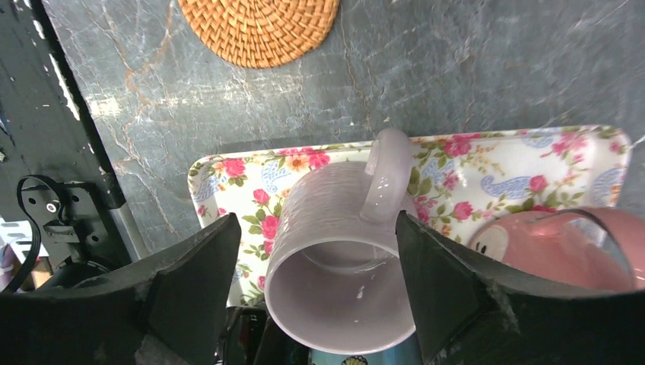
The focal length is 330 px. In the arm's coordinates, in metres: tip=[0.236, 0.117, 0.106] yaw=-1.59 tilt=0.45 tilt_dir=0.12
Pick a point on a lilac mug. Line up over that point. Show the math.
Lilac mug: pixel (338, 258)
Spot straight below the gripper: (327, 152)
Error right in the image ≈ 0.011 m
Error up in the image ≈ -0.089 m
Image right, in the arm's axes = (cos(yaw), sin(yaw)) = (cos(-1.59), sin(-1.59)) = (-0.019, -1.000)
Image up, in the arm's axes = (-sin(yaw), cos(yaw)) = (1.000, -0.019)
Move = error right × image right + error up × image up = 0.011 × (-0.019, -1.000) + (-0.089) × (1.000, -0.019) = (-0.089, -0.009) m
New position = tip + move = (0.236, 0.117) + (-0.089, -0.009) = (0.147, 0.108) m
Length of the move = √((-0.089)² + (-0.009)²) = 0.089 m
Already lined up (within 0.02 m)? 0.089 ≥ 0.02, so no
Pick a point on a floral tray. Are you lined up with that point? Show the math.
Floral tray: pixel (487, 163)
Spot straight below the gripper: (327, 152)
Error right in the image ≈ 0.112 m
Error up in the image ≈ -0.006 m
Image right, in the arm's axes = (cos(yaw), sin(yaw)) = (cos(-1.59), sin(-1.59)) = (-0.019, -1.000)
Image up, in the arm's axes = (-sin(yaw), cos(yaw)) = (1.000, -0.019)
Move = error right × image right + error up × image up = 0.112 × (-0.019, -1.000) + (-0.006) × (1.000, -0.019) = (-0.008, -0.112) m
New position = tip + move = (0.236, 0.117) + (-0.008, -0.112) = (0.228, 0.005) m
Length of the move = √((-0.008)² + (-0.112)²) = 0.112 m
Lined up (within 0.02 m)? 0.112 ≥ 0.02, so no
